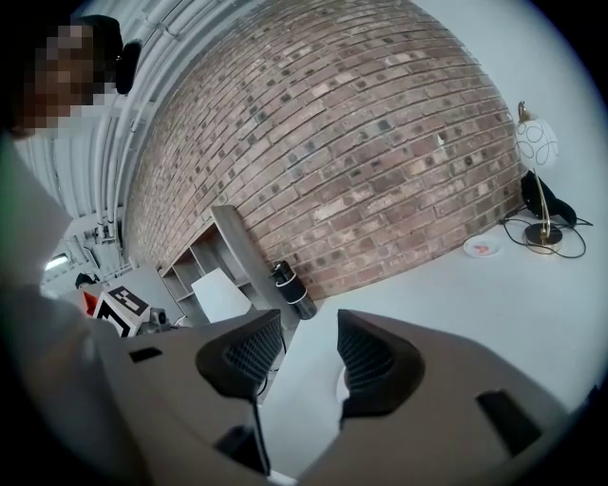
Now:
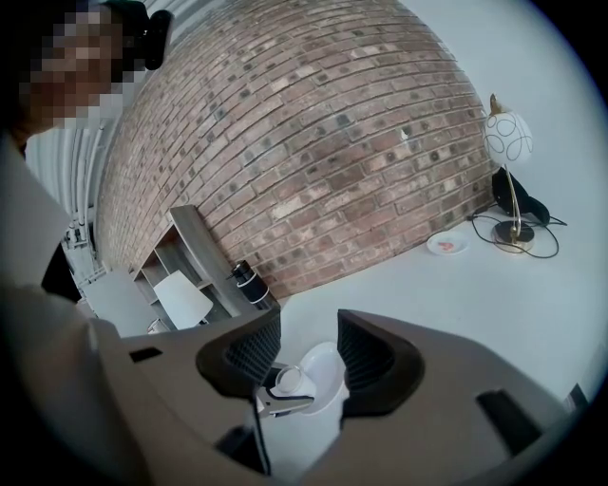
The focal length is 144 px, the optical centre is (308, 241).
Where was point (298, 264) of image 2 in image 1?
[337, 266]
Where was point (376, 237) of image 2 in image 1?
[416, 240]
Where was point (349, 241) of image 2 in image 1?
[389, 244]
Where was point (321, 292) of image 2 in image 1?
[359, 295]
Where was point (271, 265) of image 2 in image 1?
[309, 266]
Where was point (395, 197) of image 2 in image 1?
[434, 201]
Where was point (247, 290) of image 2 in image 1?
[286, 291]
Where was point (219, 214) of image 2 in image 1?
[260, 215]
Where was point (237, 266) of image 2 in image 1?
[278, 266]
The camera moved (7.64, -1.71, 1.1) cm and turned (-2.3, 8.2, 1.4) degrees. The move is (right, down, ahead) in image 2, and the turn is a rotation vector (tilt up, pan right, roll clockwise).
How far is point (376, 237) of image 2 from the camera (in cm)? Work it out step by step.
Same point in image 1: (416, 240)
Lens distortion: too large to triangulate
Depth: about 49.7 cm
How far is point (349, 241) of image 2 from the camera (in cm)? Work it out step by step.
Same point in image 1: (389, 244)
Lens distortion: too large to triangulate
Depth: about 51.5 cm
